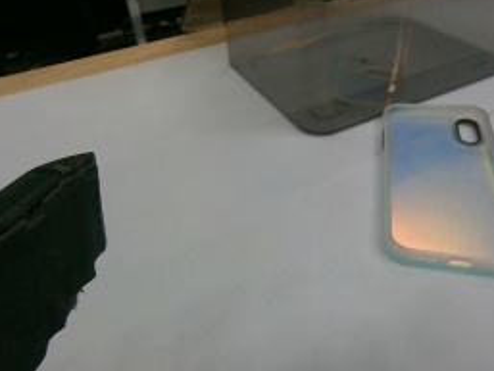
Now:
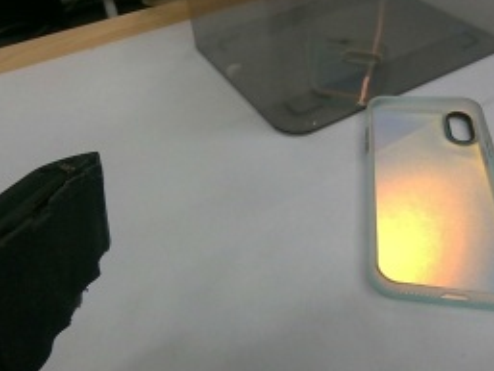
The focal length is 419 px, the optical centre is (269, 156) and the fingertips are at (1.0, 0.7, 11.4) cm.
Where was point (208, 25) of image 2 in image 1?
[243, 44]
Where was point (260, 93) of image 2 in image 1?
[288, 100]
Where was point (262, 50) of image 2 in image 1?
[291, 61]
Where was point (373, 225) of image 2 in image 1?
[388, 206]
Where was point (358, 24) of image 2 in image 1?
[377, 46]
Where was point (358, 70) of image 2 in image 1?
[375, 84]
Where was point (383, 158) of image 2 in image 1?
[397, 155]
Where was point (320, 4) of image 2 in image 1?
[344, 29]
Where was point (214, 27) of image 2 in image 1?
[248, 45]
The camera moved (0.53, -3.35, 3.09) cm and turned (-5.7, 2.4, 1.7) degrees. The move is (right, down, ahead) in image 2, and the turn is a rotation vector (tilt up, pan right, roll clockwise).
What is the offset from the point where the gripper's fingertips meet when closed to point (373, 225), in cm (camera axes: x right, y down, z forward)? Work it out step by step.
Same point in image 1: (388, 206)
Lens distortion: small
Corrected for the turn = (388, 206) rotated by (5.7, -2.4, -1.7) degrees = (369, 161)
Shift in y = 161 - 225 = -64 px
Pixels from centre = 161 - 156 = 5 px
Depth = (focal length × move down - pixels from centre × move ahead) / shift = (419 × (-3.35) - 5 × 3.09) / (-64) = (-1403.65 - 15.45) / (-64) = -1419.1 / (-64) = 22.2 cm
Right of the camera = (x - centre x) × depth / focal length = (373 - 269) × 22.2 / 419 = 5.5 cm
Down from the camera = (y - centre y) × depth / focal length = (225 - 156) × 22.2 / 419 = 3.7 cm
Offset = (right, down, depth) - fingertips = (5.5, 3.7, 22.2) - (1.0, 0.7, 11.4) = (4.5, 3.0, 10.8) cm
Between the fingers? no
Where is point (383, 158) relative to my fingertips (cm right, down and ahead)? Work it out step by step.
Same point in image 1: (397, 155)
Lens distortion: small
Corrected for the turn = (397, 155) rotated by (5.7, -2.4, -1.7) degrees = (378, 110)
Shift in y = 110 - 158 = -48 px
Pixels from centre = 110 - 156 = -46 px
Depth = (focal length × move down - pixels from centre × move ahead) / shift = (419 × (-3.35) - (-46) × 3.09) / (-48) = (-1403.65 - (-142.14)) / (-48) = -1261.51 / (-48) = 26.3 cm
Right of the camera = (x - centre x) × depth / focal length = (383 - 269) × 26.3 / 419 = 7.2 cm
Down from the camera = (y - centre y) × depth / focal length = (158 - 156) × 26.3 / 419 = 0.1 cm
Offset = (right, down, depth) - fingertips = (7.2, 0.1, 26.3) - (1.0, 0.7, 11.4) = (6.2, -0.6, 14.9) cm
Between the fingers? no
